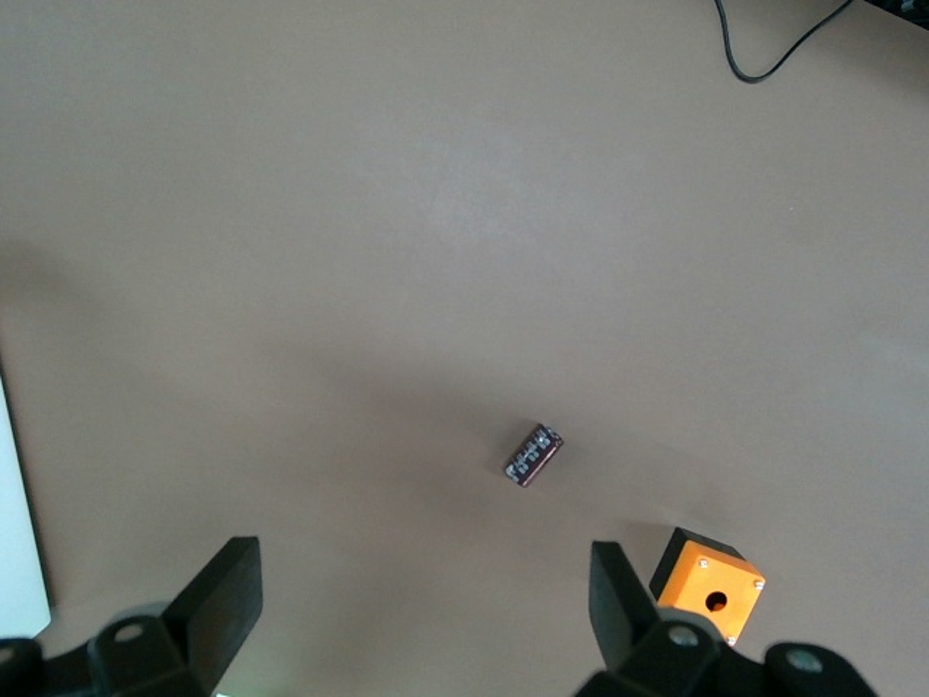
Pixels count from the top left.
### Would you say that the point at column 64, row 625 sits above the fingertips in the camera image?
no

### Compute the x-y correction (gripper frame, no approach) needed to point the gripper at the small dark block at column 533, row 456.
3.2 inches to the right / 3.7 inches down

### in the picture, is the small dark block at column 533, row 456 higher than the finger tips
yes

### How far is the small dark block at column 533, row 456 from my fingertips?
16.4 inches

